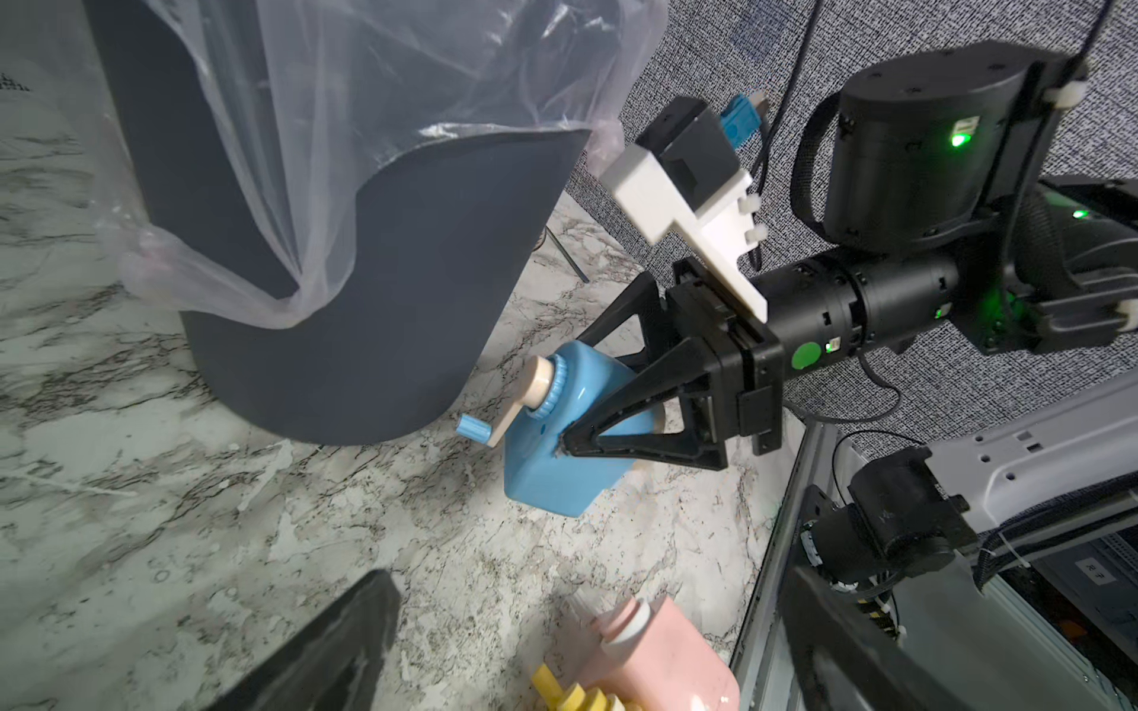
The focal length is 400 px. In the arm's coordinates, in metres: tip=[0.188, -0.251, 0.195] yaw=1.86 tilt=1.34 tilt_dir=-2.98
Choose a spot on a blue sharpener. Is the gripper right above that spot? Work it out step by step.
Blue sharpener: pixel (555, 454)
Going straight down, the gripper lands: below the image
Offset right in the image ≈ 0.018 m
Offset up in the image ≈ 0.081 m
Image right, in the arm's axes = (cos(yaw), sin(yaw)) = (cos(1.86), sin(1.86)) = (-0.285, 0.958)
Image up, in the arm's axes = (-sin(yaw), cos(yaw)) = (-0.958, -0.285)
Move = offset right · image right + offset up · image up = 0.018 · (-0.285, 0.958) + 0.081 · (-0.958, -0.285) = (-0.083, -0.006) m
New position = tip + move = (0.188, -0.251) + (-0.083, -0.006) = (0.105, -0.257) m
Distance to move = √((-0.083)² + (-0.006)²) = 0.083 m
Lined up (within 0.02 m)? 0.083 ≥ 0.02, so no
